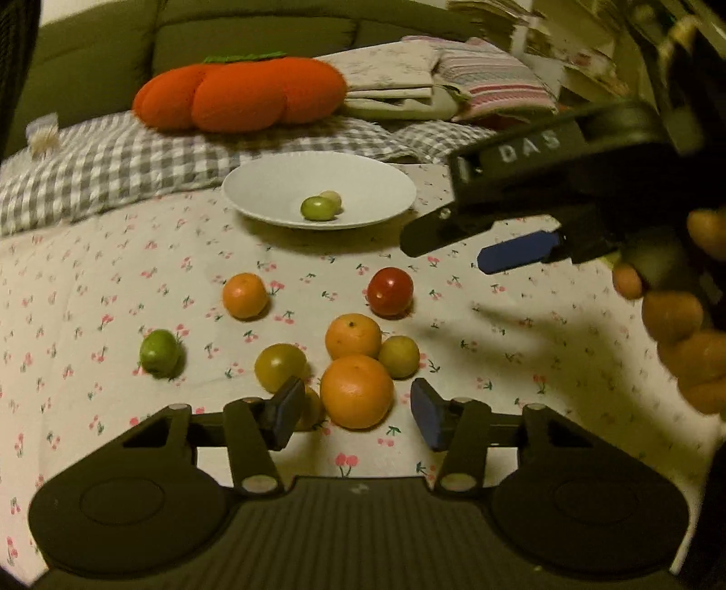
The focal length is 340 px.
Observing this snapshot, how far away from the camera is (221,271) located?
276 mm

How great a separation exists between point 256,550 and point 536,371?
0.800 ft

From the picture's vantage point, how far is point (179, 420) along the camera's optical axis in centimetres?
8.3

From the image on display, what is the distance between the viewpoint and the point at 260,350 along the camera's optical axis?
0.224 metres

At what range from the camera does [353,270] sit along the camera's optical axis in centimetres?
30.0

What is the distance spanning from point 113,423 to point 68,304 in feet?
0.489

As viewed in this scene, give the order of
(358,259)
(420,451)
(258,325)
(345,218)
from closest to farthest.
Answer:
(420,451), (258,325), (358,259), (345,218)

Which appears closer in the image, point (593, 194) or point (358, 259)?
point (593, 194)

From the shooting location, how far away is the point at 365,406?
0.577 feet

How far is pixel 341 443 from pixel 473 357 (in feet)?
0.381

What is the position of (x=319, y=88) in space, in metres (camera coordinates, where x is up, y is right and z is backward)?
(0.319, -0.057, -0.423)

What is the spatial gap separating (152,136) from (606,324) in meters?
0.632

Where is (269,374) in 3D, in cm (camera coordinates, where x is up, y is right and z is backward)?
(-4.0, -5.1, -18.9)

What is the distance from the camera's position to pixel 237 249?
0.982ft

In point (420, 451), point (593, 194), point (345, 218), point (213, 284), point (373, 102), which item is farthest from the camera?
point (373, 102)

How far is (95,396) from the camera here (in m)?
0.174

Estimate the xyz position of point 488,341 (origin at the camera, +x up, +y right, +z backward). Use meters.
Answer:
(-0.029, 0.101, -0.250)

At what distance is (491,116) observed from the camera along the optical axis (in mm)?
672

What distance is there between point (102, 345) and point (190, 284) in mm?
93

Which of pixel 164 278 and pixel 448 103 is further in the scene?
pixel 448 103

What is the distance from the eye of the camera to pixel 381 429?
18.9 cm

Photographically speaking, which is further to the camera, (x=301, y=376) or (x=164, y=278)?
(x=164, y=278)

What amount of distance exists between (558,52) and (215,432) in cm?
220.5
